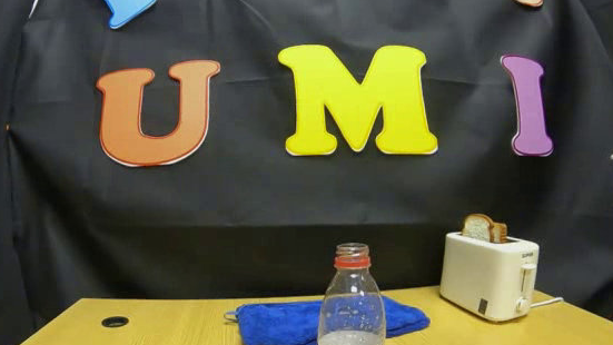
Distance, point 525,248 to point 401,35? I need it in inches. No need to be exact.
Answer:
~24 inches.
Is it point 217,239 or point 188,321 that's closer to the camera?
Answer:
Point 188,321.
Measure point 205,58 to point 217,239, straight line. I need it in inches. No need to be exact.
Answer:
~19 inches.
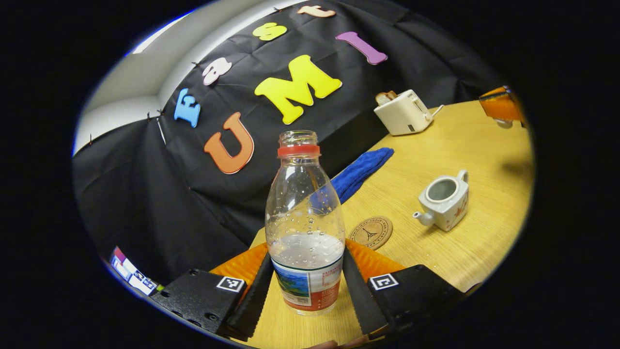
Distance, the round coaster seen at 371,232 to point 189,139? I need it in inches. No need to be exact.
Answer:
~39 inches.
Is it the round coaster seen at 371,232 or point 195,267 that's closer to the camera?
Answer:
The round coaster seen at 371,232.
Measure point 195,267 to point 382,175, straight line. I need it in inches. No need to be exact.
Answer:
~36 inches.
